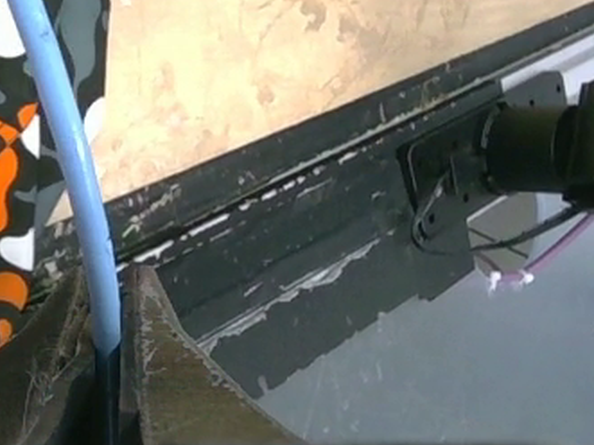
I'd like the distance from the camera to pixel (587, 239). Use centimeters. 71.4 centimeters.
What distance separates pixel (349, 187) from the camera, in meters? 0.512 meters.
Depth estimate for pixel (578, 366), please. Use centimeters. 72.0 centimeters.
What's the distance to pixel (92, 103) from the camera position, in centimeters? 34.7 centimeters.
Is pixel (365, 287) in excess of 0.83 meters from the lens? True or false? False.
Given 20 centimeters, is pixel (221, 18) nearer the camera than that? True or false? False.
